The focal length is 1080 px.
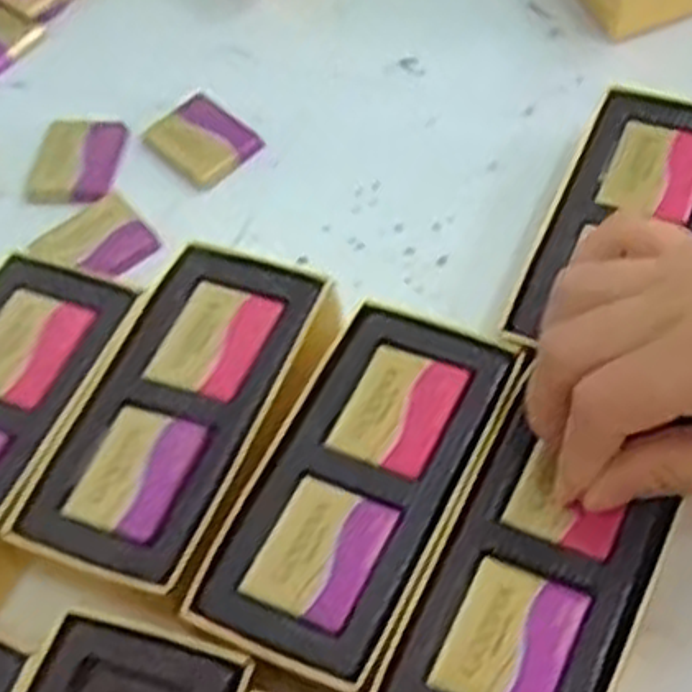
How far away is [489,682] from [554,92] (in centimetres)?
24.7

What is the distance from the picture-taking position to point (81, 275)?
36.9 cm

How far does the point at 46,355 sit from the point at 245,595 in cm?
11.0

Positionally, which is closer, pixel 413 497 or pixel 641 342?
pixel 641 342

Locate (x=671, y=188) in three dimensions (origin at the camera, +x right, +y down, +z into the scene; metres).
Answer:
(0.108, -0.053, 0.356)

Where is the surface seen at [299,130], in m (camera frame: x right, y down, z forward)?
(-0.018, -0.085, 0.436)

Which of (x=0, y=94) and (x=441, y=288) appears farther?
(x=0, y=94)

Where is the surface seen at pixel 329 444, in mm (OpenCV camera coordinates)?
(-5, 29, 321)

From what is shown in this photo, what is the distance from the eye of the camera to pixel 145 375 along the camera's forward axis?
34.5 cm

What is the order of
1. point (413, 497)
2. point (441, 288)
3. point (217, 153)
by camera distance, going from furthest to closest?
1. point (217, 153)
2. point (441, 288)
3. point (413, 497)

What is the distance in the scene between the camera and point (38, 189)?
1.424 ft

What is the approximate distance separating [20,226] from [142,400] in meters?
0.122

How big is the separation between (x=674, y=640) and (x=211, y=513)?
0.139m

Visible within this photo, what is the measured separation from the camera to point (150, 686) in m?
0.289

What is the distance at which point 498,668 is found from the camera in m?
0.278

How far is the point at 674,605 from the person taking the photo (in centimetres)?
31.2

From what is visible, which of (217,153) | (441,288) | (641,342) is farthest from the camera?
(217,153)

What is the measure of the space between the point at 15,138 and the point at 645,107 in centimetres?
24.9

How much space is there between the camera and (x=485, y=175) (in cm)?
41.2

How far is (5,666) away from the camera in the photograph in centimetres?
29.6

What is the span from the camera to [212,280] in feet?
1.185

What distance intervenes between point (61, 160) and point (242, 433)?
170mm

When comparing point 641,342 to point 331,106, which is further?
point 331,106
